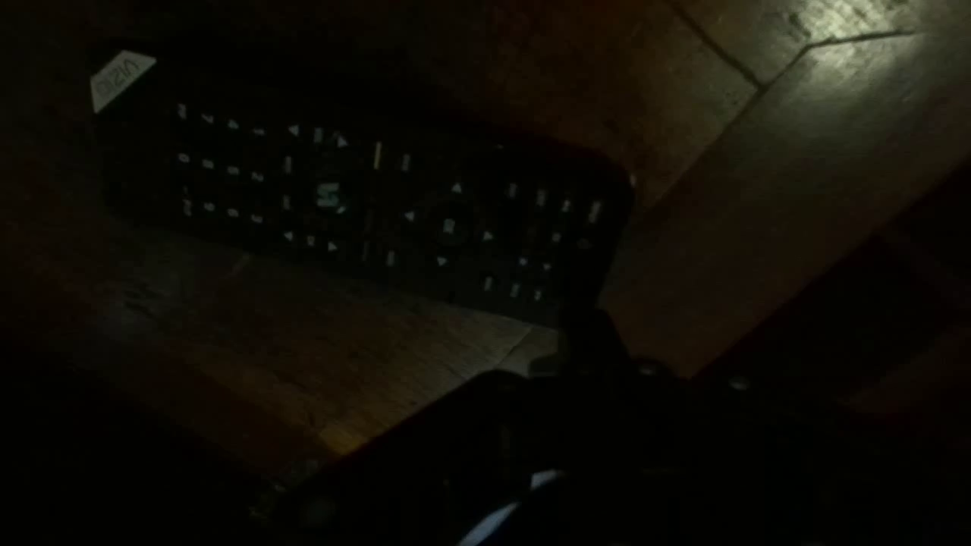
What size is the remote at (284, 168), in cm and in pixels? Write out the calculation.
Actual size ≈ 15.9 cm
Opposite edges: (96, 123), (615, 249)
Size in pixels = √((615 - 96)² + (249 - 123)²) = 534 px
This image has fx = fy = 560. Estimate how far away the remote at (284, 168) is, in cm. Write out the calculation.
Depth = focal length · actual size / size in pixels = 560 · 15.9 / 534 = 16.7 cm
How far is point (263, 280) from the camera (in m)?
0.217
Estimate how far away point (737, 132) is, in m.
0.173
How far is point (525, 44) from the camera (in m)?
0.167
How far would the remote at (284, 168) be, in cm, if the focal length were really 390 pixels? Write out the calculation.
Depth = focal length · actual size / size in pixels = 390 · 15.9 / 534 = 11.6 cm
